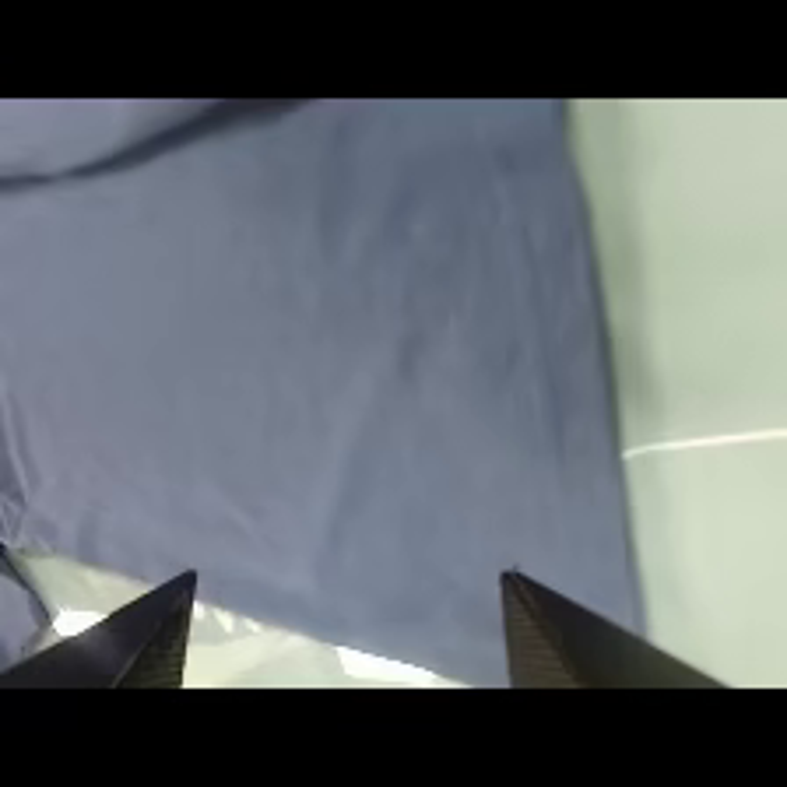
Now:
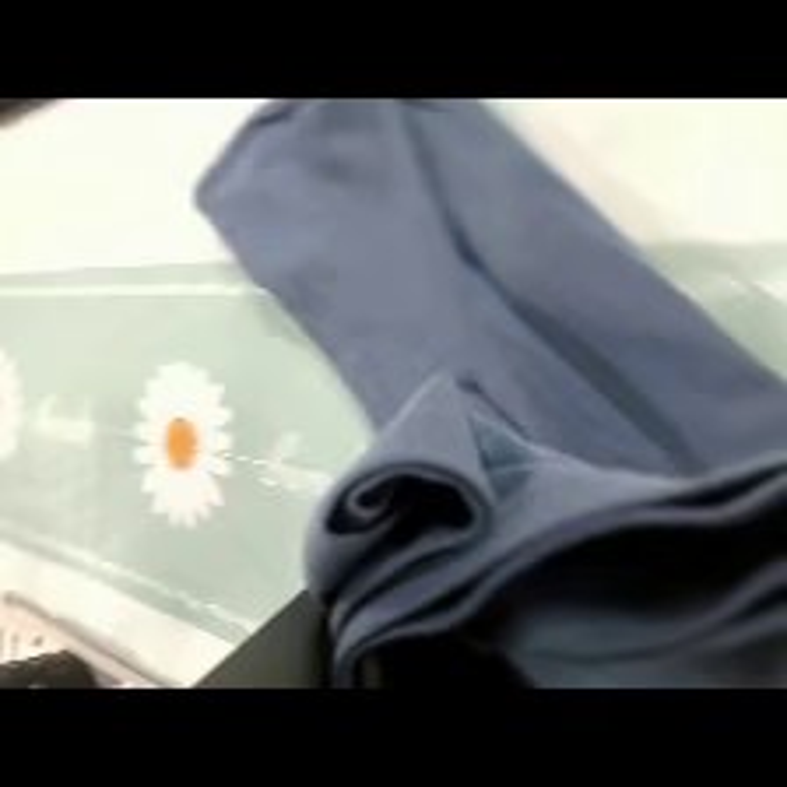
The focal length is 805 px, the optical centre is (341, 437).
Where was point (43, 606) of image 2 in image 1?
out of view
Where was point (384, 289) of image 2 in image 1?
out of view
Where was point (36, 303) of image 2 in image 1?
out of view
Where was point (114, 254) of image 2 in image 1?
out of view
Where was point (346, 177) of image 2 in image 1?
out of view
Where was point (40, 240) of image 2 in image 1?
out of view
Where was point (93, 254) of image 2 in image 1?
out of view
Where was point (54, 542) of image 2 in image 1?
out of view
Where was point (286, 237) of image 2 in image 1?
out of view
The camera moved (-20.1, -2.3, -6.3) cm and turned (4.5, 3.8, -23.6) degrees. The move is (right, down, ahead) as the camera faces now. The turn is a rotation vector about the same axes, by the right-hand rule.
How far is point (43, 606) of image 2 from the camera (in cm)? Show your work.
Match in image 1: out of view, so can't triangulate
Depth by eye ≈ 75.9 cm
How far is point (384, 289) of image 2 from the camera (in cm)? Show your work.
Match in image 1: out of view, so can't triangulate
Depth by eye ≈ 45.6 cm
